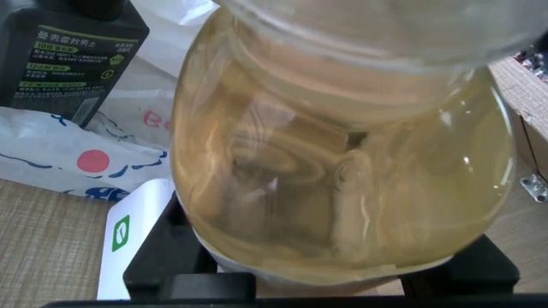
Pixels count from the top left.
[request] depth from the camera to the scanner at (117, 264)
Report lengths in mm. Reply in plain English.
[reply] The camera is separated from the scanner at (117, 264) by 152 millimeters.
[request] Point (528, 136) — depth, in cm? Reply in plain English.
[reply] Relative to the camera, point (528, 136) sits at a depth of 20.7 centimeters.
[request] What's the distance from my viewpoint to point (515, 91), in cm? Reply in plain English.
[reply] From the viewpoint of this photo, point (515, 91) is 21.4 centimeters away.
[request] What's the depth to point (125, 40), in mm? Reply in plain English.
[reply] Relative to the camera, point (125, 40) sits at a depth of 153 millimeters.
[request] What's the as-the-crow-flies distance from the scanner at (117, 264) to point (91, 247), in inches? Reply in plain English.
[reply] Going straight from the scanner at (117, 264) to point (91, 247) covers 1.4 inches.
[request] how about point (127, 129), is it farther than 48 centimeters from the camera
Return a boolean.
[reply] false
